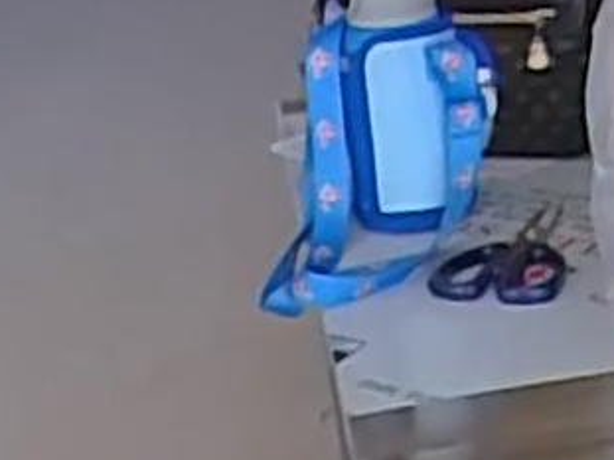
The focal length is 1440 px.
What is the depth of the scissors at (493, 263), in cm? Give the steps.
Edges: (427, 283), (562, 210)
Real size parallel to the image plane: about 10.9 cm
Size in the image = sqrt((562 - 427)^2 + (283 - 210)^2) = 153 px
Distance from the camera = focal length * real size / size in the image = 1440 * 10.9 / 153 = 102.6 cm
